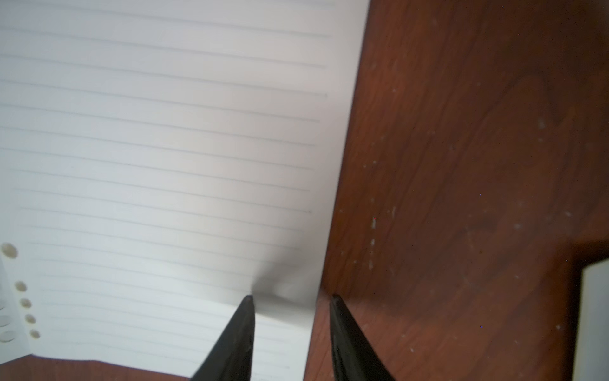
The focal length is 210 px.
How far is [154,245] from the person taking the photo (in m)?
0.095

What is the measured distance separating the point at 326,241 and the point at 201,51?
81 mm

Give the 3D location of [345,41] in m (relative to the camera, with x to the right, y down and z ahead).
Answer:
(0.016, -0.045, 0.071)

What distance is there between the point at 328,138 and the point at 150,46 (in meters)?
0.068

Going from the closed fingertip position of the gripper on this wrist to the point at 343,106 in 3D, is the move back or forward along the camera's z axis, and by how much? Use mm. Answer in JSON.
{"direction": "back", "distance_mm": 19}

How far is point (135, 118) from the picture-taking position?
0.262 ft

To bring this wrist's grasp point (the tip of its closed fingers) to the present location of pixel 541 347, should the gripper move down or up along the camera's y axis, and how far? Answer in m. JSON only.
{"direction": "down", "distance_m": 0.020}

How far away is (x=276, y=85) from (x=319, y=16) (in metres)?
0.024

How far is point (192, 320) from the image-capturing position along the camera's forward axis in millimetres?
108

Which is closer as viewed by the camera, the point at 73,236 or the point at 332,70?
the point at 332,70

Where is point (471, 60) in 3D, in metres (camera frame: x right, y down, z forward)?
(0.058, -0.040, 0.071)

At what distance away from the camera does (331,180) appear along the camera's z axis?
0.085 metres

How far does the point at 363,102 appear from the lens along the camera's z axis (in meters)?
0.076

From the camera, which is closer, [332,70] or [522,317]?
[332,70]

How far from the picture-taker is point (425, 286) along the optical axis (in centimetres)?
9.7

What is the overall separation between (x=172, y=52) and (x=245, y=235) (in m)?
0.069

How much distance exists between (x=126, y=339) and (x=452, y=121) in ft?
0.596

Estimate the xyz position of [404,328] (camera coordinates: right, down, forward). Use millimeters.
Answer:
(52, 64, 104)

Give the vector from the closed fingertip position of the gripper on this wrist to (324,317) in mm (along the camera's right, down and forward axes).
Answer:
(12, 8, 10)

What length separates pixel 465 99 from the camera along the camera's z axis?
0.245 feet

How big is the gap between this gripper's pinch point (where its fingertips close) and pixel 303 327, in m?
0.019

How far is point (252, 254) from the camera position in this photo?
9.6 centimetres

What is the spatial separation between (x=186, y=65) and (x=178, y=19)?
0.042 feet

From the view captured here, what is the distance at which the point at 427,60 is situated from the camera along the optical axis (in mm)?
72

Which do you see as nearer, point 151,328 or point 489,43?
point 489,43
